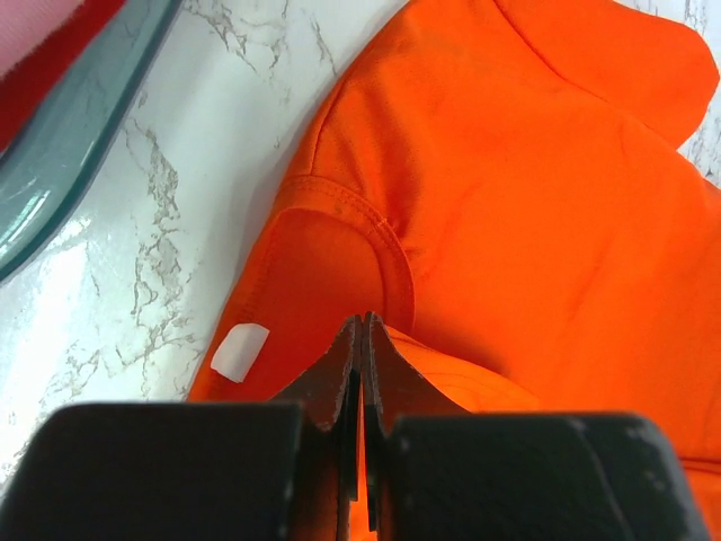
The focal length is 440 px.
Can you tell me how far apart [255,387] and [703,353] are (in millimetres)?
346

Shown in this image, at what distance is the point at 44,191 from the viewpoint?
0.09 meters

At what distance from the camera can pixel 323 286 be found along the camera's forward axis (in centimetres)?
20.0

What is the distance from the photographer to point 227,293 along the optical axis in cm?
19.0

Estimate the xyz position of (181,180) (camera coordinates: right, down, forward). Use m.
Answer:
(-0.074, -0.036, 0.176)

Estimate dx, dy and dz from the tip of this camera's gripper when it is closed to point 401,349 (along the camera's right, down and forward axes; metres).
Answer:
(0.018, 0.019, 0.062)

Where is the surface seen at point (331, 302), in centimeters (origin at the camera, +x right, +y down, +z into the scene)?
(-1.6, 1.4, 20.2)

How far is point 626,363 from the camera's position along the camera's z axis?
302mm

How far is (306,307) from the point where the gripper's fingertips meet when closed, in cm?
5.4

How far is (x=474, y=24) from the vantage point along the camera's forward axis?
0.687ft

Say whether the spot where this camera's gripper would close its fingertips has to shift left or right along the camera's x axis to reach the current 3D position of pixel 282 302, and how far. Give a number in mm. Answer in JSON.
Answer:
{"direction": "left", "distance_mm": 35}

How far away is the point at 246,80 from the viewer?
0.18 meters

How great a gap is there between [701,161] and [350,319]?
0.31 metres

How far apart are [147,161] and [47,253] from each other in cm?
4.9

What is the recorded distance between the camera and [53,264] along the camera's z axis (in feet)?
0.53

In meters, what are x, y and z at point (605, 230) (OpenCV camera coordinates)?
(0.145, -0.025, 0.266)

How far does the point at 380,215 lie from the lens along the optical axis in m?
0.20

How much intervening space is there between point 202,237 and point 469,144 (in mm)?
134

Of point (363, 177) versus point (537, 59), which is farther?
point (537, 59)

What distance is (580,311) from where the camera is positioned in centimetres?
27.3

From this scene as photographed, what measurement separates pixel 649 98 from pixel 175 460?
0.30 meters

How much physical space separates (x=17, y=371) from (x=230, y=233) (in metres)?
0.09

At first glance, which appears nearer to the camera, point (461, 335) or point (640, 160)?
point (461, 335)

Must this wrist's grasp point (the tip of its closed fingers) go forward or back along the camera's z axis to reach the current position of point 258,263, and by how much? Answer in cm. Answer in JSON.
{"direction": "forward", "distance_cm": 3.8}

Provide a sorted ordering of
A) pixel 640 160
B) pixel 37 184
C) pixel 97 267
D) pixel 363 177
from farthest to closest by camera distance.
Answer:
pixel 640 160, pixel 363 177, pixel 97 267, pixel 37 184

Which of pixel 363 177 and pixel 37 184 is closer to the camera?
pixel 37 184

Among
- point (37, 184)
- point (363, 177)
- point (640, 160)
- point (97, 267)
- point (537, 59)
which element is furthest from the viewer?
point (640, 160)
